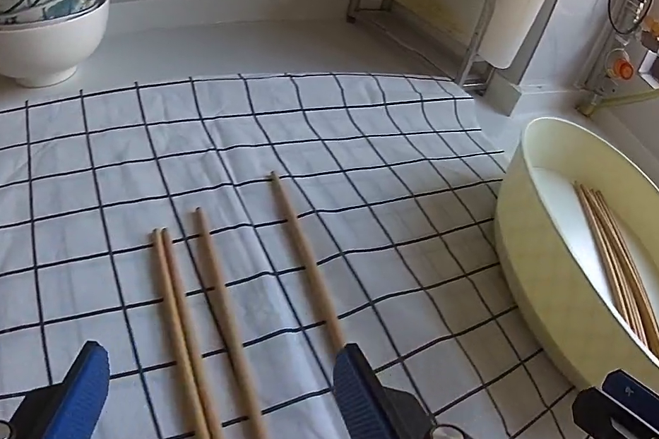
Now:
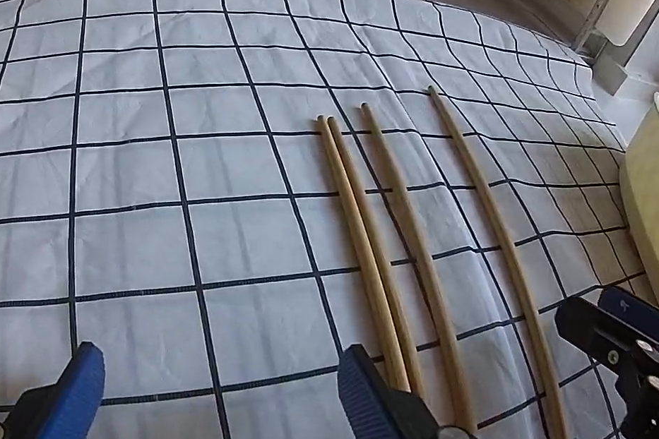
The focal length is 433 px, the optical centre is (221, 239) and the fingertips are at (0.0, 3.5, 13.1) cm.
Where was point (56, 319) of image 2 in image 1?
out of view
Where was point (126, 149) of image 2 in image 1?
[1, 281]
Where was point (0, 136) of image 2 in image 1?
out of view
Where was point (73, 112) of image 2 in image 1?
out of view
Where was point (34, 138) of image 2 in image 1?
out of view
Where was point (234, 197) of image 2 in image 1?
[78, 315]
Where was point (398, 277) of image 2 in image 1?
[209, 366]
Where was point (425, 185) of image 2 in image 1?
[248, 277]
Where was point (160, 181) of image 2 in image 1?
[25, 306]
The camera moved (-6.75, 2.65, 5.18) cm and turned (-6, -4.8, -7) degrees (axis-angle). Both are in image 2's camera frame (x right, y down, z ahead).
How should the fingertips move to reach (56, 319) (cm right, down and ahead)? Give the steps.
In image 1: out of view, so can't triangulate
Depth by eye ≈ 14.5 cm
Right of the camera ≈ -5.9 cm
Down from the camera ≈ 2.9 cm
From the fingertips = (right, down, depth) − fingertips = (-5.9, 2.9, 14.5) − (0.0, 3.5, 13.1) = (-5.9, -0.6, 1.4) cm
If I closed now, would that point be between the fingertips? no
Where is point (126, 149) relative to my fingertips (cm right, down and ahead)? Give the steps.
In image 1: (1, 281)
Lens distortion: too large to triangulate
Depth by eye ≈ 19.2 cm
Right of the camera = (x − centre x) × depth / focal length = (126 − 221) × 19.2 / 433 = -4.2 cm
Down from the camera = (y − centre y) × depth / focal length = (149 − 239) × 19.2 / 433 = -4.0 cm
From the fingertips = (right, down, depth) − fingertips = (-4.2, -4.0, 19.2) − (0.0, 3.5, 13.1) = (-4.2, -7.5, 6.1) cm
If I closed now, would that point be between the fingertips? no
